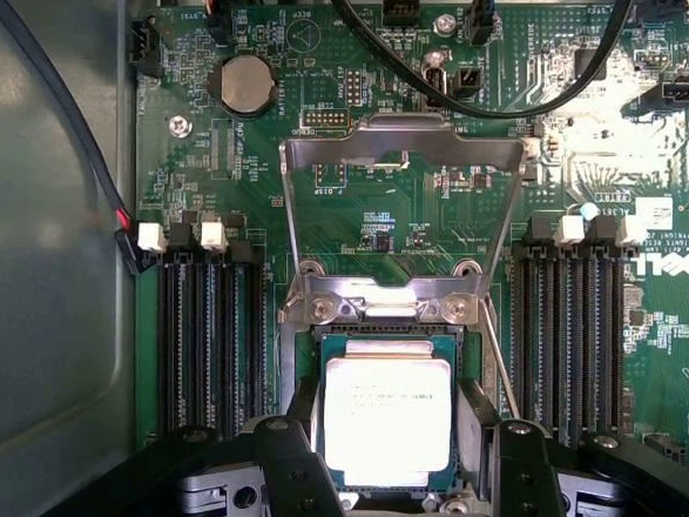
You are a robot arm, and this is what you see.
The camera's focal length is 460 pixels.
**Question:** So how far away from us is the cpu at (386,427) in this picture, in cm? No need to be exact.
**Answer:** Somewhere near 15 centimetres.

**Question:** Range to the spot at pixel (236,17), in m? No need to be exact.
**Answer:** Approximately 0.17 metres.

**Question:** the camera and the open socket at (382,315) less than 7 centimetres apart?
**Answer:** No.

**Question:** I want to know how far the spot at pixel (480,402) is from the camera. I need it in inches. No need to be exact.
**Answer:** 5 inches, roughly.

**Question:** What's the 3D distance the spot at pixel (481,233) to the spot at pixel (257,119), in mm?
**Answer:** Somewhere around 90 millimetres.

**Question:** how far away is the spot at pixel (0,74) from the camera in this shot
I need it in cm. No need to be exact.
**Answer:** Estimated at 11 centimetres.

